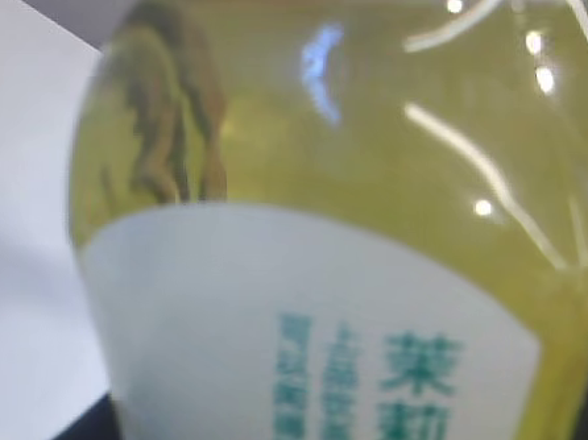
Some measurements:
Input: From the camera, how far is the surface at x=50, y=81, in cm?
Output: 62.9
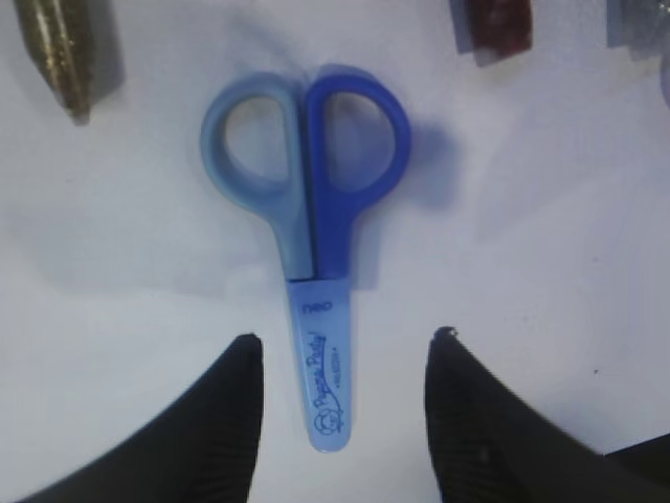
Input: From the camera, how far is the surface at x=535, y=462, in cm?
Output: 7.0
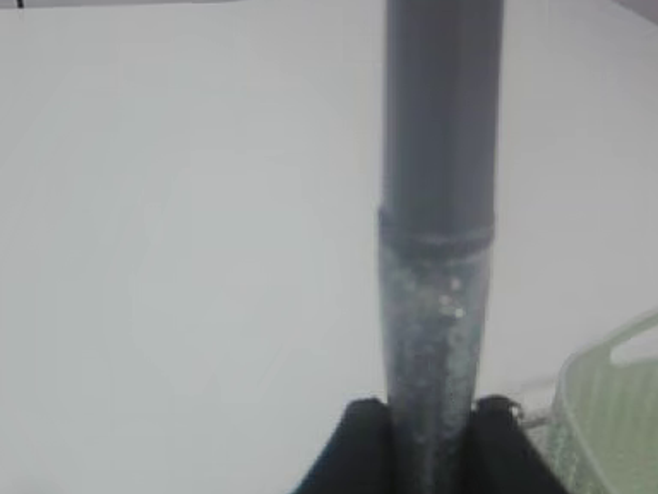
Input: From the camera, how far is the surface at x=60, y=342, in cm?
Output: 43.2
